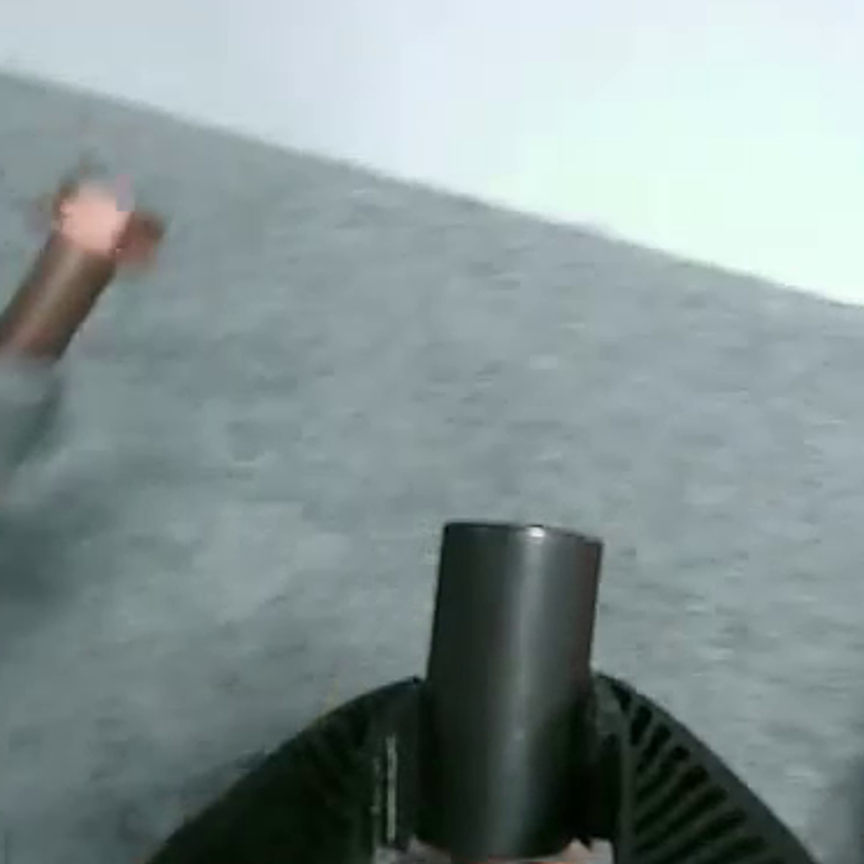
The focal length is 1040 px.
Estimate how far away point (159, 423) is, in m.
0.324
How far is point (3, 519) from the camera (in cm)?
28.4
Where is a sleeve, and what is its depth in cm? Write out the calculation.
Position in the image: (514, 674)
Opposite edges: (487, 858), (525, 525)
Span in pixels = sqrt((525 - 487)**2 + (858 - 525)**2) = 335 px
Physical span ~ 3.8 cm
Depth = focal length * physical span / span in pixels = 1040 * 3.8 / 335 = 11.8 cm
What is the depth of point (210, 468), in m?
0.309
